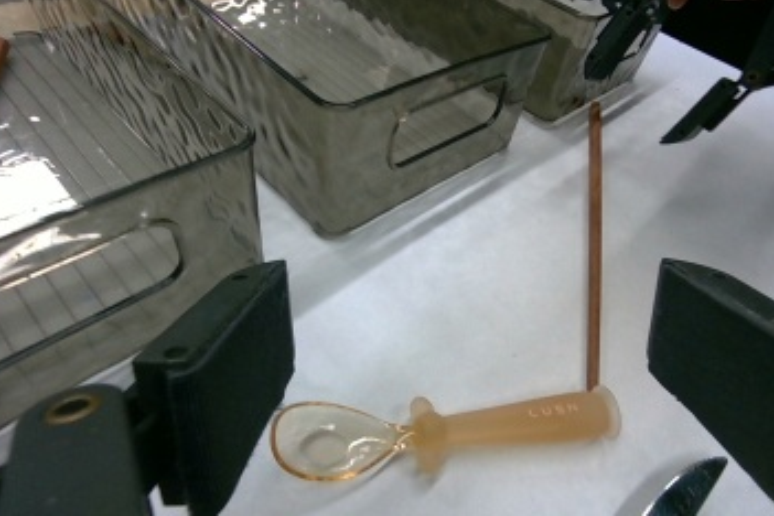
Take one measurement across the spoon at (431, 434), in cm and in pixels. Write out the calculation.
True size ≈ 13.0 cm
Edge pixels: (271, 443), (617, 425)
Apparent size = √((617 − 271)² + (443 − 425)²) = 346 px
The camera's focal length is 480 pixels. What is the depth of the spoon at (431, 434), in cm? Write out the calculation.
Distance = focal length × true size / apparent size = 480 × 13.0 / 346 = 18.0 cm
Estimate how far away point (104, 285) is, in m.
0.195
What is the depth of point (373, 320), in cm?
21.0
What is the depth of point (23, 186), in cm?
22.2
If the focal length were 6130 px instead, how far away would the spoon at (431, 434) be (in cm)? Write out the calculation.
Distance = focal length × true size / apparent size = 6130 × 13.0 / 346 = 230.3 cm
